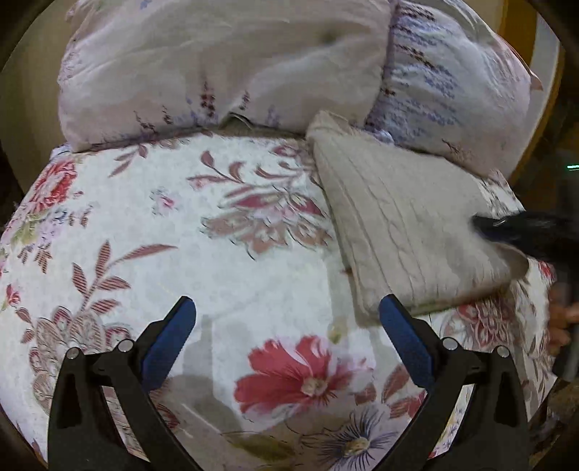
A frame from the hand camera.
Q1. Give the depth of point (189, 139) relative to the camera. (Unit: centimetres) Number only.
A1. 25.2

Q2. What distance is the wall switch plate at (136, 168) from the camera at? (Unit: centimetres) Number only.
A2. can't see any wall switch plate

